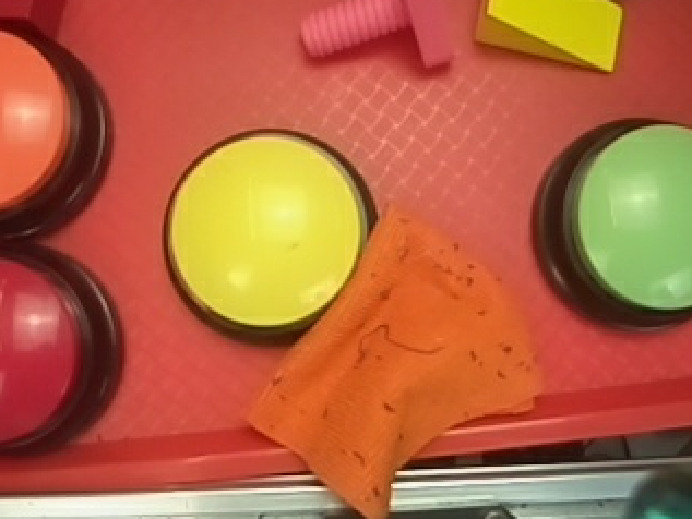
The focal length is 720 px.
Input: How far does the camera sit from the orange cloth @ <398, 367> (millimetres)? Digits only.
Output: 263
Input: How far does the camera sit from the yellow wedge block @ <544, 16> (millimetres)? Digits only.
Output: 298
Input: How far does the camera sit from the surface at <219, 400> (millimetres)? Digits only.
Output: 298
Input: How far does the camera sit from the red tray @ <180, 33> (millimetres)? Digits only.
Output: 317
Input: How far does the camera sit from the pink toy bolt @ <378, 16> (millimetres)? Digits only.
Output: 296
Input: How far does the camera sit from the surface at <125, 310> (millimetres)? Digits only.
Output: 303
